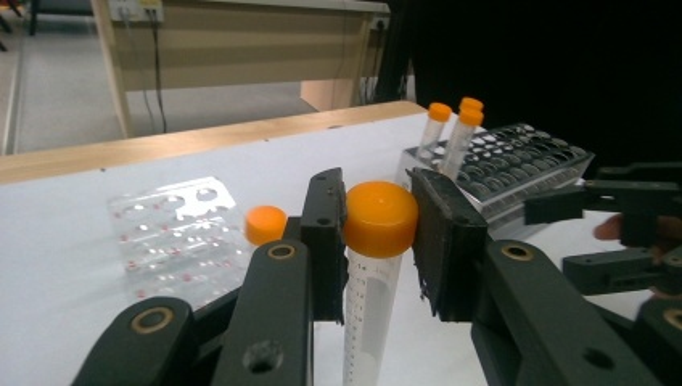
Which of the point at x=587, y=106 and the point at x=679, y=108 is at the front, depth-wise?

The point at x=679, y=108

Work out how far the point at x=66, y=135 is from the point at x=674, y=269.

2140 mm

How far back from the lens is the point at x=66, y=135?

1675 mm

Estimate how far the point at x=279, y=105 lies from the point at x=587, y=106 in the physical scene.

1773 mm

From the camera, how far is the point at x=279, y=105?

2330 mm

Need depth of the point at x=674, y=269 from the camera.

173 mm

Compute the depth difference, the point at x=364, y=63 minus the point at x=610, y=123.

905 mm

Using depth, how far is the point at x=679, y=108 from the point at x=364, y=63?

1335 mm

